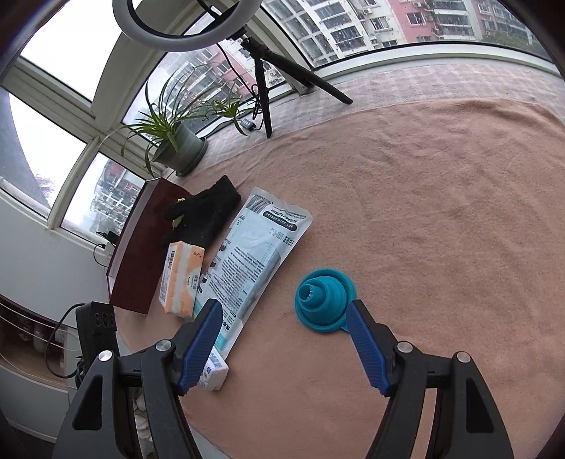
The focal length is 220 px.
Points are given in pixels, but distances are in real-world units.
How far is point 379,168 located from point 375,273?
0.124m

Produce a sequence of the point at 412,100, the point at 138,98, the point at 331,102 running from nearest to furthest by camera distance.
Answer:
the point at 412,100, the point at 331,102, the point at 138,98

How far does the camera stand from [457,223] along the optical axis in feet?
0.507

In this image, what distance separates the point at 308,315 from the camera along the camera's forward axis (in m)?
0.193

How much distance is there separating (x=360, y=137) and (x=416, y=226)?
0.509ft

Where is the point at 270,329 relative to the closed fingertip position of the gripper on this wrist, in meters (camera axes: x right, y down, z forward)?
(-0.015, 0.058, 0.102)

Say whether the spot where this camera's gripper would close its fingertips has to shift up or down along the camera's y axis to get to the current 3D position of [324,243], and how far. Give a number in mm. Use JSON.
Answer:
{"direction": "up", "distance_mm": 39}

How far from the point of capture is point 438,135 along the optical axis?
190 millimetres

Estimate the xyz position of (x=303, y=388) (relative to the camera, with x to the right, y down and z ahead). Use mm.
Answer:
(20, 142, 182)

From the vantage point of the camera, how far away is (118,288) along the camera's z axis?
36.8cm

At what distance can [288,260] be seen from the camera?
254 millimetres

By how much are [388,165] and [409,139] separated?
5.1cm

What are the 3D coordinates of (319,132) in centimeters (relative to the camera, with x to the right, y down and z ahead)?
(5.8, -18.2, 31.3)

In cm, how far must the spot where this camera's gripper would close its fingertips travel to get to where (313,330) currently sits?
9.3

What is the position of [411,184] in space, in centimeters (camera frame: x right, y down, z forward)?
(13.6, -6.5, 19.6)

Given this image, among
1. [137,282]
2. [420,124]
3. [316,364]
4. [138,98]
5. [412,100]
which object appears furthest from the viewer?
[138,98]

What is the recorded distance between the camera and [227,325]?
24.9cm

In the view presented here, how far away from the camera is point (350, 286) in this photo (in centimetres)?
19.3

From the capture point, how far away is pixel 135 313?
0.475 m

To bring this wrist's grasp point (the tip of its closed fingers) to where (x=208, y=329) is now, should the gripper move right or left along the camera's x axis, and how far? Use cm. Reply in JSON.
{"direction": "left", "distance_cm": 3.6}

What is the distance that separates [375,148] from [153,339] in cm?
52.9

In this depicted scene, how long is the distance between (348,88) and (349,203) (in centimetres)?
27.6

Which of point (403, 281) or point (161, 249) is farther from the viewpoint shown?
point (161, 249)

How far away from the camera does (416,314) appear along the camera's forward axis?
6.03 inches

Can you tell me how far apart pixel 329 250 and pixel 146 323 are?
1.481 ft

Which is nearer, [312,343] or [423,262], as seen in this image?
[423,262]

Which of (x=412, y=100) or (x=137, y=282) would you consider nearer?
(x=412, y=100)
